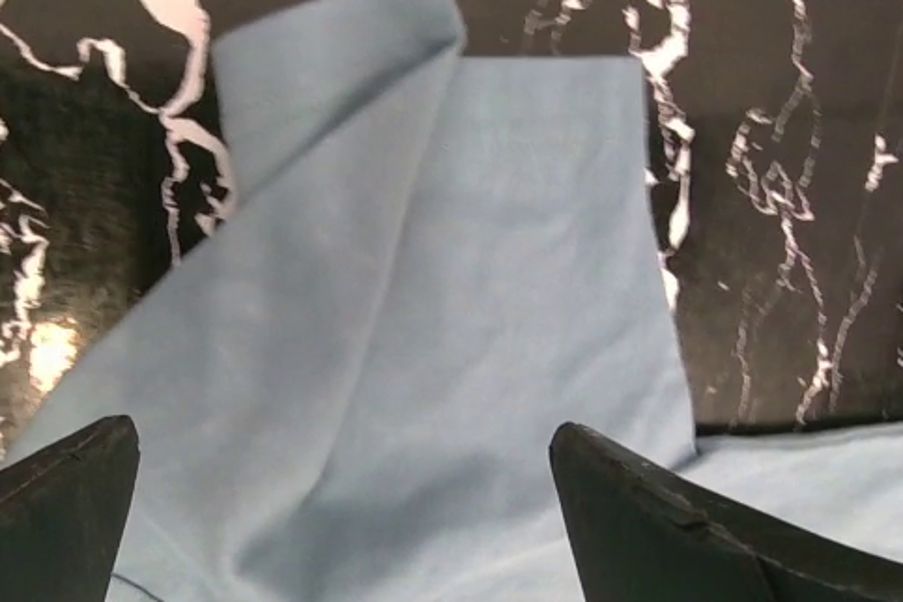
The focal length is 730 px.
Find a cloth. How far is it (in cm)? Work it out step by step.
Location: (344, 601)
Endpoints: (66, 377), (683, 377)
Span in the image = 683 − 66 = 617 px
Actual span ≈ 18.3 cm
Distance from the camera = focal length × actual span / span in the image = 730 × 18.3 / 617 = 21.7 cm
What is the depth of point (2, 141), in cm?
18.3
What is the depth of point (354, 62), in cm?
18.6
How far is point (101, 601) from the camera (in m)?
0.130
